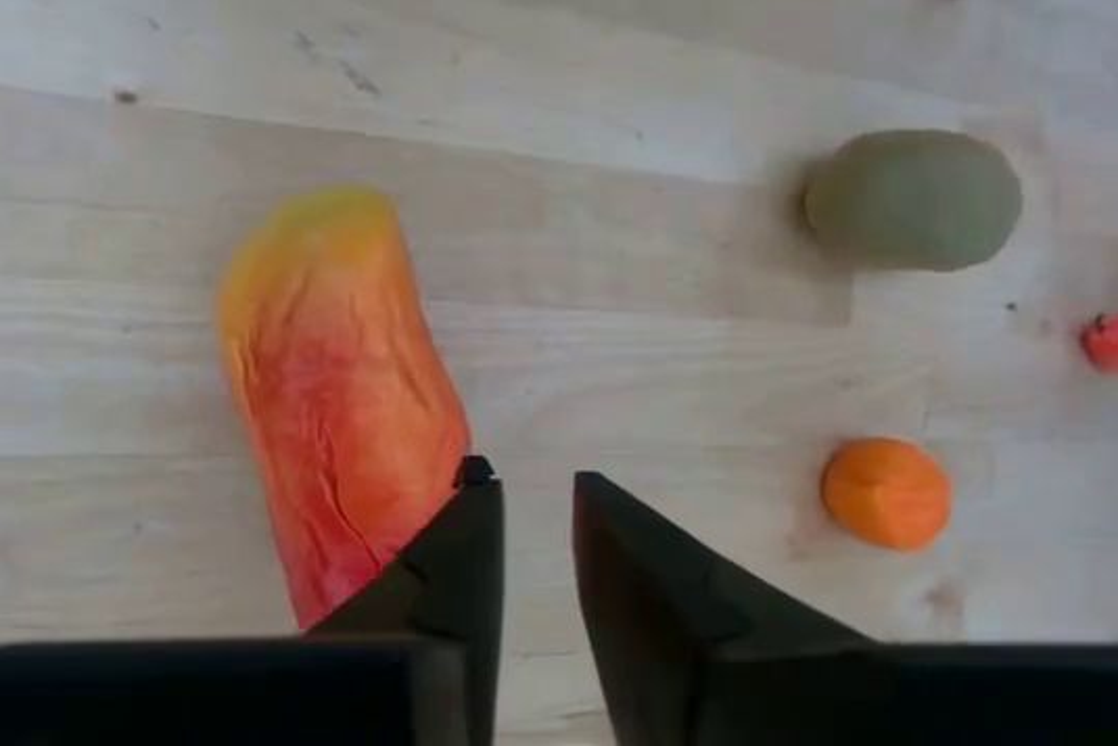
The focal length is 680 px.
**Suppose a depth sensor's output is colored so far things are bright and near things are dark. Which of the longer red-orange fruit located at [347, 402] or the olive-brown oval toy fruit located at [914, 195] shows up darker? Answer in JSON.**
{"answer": "the longer red-orange fruit"}

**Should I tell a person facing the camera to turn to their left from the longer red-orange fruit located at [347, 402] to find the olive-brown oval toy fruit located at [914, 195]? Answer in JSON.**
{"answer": "yes"}

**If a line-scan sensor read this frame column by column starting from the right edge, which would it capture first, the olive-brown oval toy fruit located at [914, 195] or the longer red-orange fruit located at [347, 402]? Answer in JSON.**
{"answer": "the olive-brown oval toy fruit"}

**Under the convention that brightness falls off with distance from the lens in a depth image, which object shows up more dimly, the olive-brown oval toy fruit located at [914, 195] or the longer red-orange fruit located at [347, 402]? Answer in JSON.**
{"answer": "the olive-brown oval toy fruit"}

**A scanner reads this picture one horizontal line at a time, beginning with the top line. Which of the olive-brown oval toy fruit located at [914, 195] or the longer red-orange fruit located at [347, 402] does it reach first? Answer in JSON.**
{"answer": "the olive-brown oval toy fruit"}

